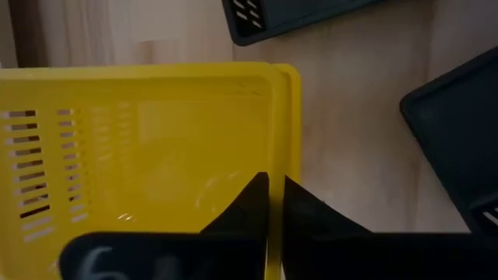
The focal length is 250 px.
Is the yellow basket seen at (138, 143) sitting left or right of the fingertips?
Left.
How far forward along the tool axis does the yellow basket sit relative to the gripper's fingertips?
Approximately 3.1 inches.
